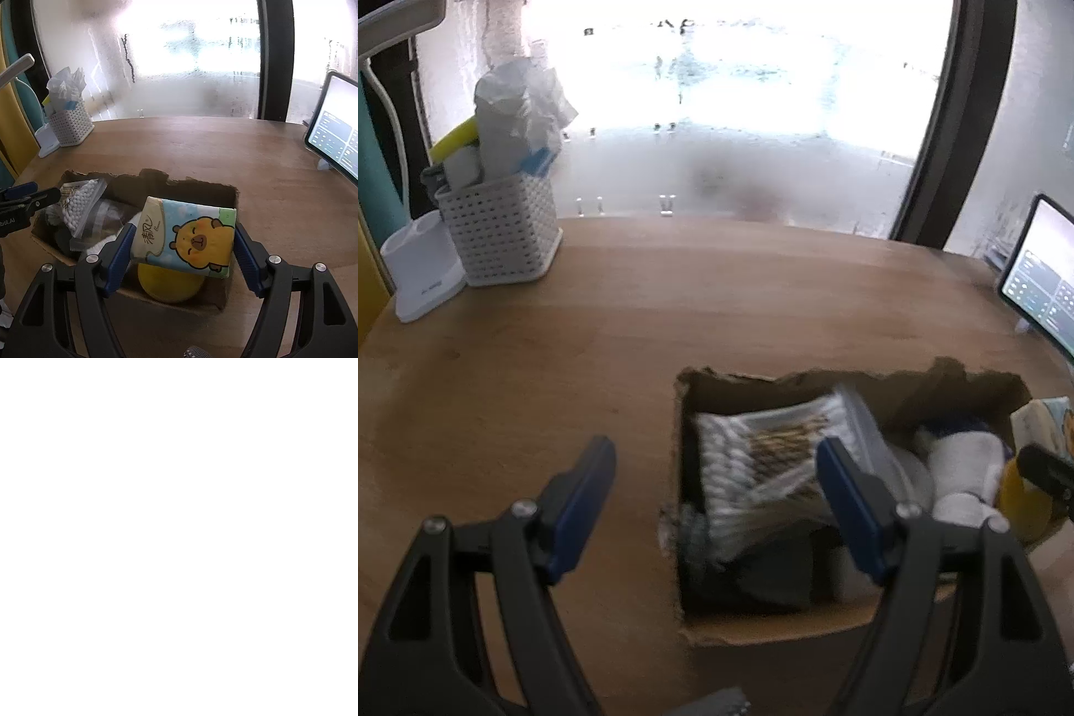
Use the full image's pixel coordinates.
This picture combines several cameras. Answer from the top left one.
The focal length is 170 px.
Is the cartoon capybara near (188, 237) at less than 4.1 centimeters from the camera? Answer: No
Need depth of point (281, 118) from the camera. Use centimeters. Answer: ~37.1 centimeters
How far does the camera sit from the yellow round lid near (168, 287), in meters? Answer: ~0.114 meters
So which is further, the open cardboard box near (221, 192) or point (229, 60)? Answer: Point (229, 60)
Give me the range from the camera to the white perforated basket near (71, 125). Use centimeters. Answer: ~37.4 centimeters
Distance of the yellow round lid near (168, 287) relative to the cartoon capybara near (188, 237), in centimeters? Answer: ~5.4 centimeters
